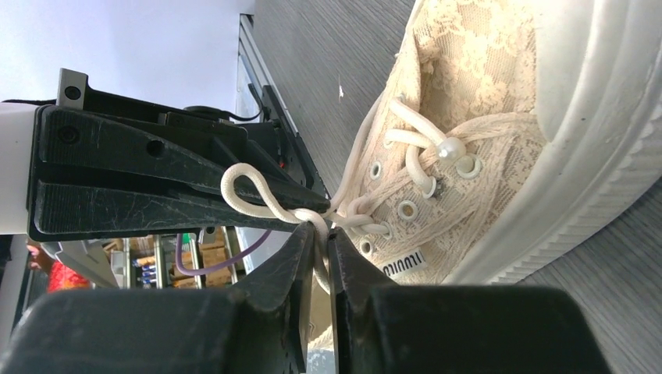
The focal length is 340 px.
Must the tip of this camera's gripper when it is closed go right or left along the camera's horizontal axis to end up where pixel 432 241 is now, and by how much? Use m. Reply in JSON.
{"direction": "right", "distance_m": 0.045}

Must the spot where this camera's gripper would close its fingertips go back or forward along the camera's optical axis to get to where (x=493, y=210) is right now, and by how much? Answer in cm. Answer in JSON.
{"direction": "back", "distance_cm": 3.6}

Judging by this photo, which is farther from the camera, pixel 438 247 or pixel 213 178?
pixel 213 178

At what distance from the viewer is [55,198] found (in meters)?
0.140

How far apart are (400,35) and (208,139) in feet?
0.448

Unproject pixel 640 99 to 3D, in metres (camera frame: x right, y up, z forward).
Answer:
(0.079, 0.023, 0.085)

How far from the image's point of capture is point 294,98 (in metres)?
0.409

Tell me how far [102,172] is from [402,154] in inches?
5.09

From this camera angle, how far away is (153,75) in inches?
24.60

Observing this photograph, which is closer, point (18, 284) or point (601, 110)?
point (601, 110)

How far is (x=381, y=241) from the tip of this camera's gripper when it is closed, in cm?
2.8

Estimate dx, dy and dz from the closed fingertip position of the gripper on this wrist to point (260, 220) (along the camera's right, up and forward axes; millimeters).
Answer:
(-29, 4, 13)

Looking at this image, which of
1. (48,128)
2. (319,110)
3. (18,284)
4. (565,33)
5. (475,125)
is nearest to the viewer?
(565,33)

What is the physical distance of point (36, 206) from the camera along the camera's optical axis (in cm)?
14.1

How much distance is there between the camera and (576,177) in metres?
0.098

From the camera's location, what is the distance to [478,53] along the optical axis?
0.397 ft

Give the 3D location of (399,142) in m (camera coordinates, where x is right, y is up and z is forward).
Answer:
(0.030, 0.021, 0.142)

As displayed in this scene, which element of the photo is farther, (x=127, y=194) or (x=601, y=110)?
(x=127, y=194)

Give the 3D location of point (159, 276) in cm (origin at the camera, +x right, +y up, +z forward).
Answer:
(-168.2, -85.5, 337.9)

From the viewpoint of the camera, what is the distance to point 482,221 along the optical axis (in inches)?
4.60

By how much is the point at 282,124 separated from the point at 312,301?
0.926ft

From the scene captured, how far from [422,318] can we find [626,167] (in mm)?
102

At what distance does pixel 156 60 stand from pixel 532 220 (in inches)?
26.43

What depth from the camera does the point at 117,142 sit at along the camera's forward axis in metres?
0.141

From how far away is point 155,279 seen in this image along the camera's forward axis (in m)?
3.383

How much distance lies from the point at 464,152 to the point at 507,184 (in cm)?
1.7

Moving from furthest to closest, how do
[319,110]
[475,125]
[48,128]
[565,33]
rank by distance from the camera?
[319,110]
[48,128]
[475,125]
[565,33]
